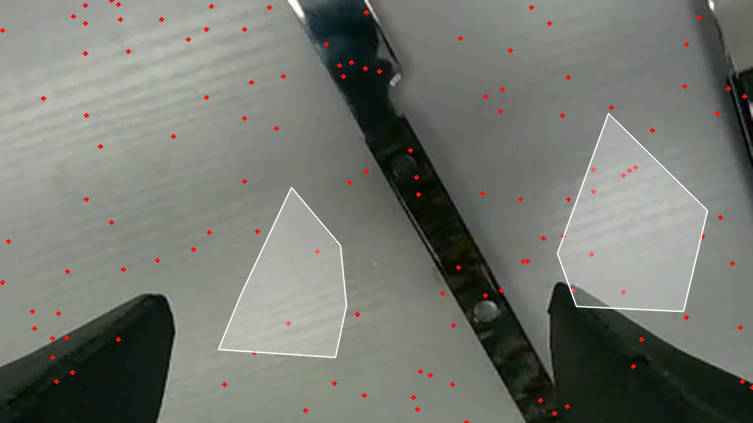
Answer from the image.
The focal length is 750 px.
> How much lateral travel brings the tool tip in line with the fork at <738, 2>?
right 3.7 inches
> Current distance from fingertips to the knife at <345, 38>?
~3.1 inches
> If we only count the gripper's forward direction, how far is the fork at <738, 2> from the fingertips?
~3.0 inches
